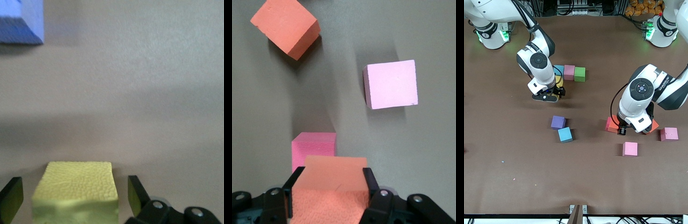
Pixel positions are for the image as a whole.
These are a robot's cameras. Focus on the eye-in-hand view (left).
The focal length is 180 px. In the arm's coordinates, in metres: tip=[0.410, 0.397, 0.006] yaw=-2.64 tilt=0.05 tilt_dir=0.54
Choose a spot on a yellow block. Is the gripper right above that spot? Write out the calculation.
Yellow block: at (76, 191)
Spot straight below the gripper: (76, 178)
Gap right in the picture ≈ 0.005 m
Gap up in the picture ≈ 0.011 m, after correcting for the viewing angle (in raw pixels, the point is below the landing spot)
Picture right, in the arm's axes = (cos(yaw), sin(yaw)) = (cos(-2.64), sin(-2.64)) = (-0.877, -0.481)
Picture up, in the arm's axes = (-sin(yaw), cos(yaw)) = (0.481, -0.877)
Move = gap right * picture right + gap up * picture up = 0.005 * (-0.877, -0.481) + 0.011 * (0.481, -0.877) = (0.001, -0.012) m
Target = tip + move = (0.410, 0.397) + (0.001, -0.012) = (0.411, 0.385) m
Length of the move = sqrt(0.001^2 + (-0.012)^2) = 0.012 m
Lined up (within 0.02 m)? 0.012 < 0.02, so yes
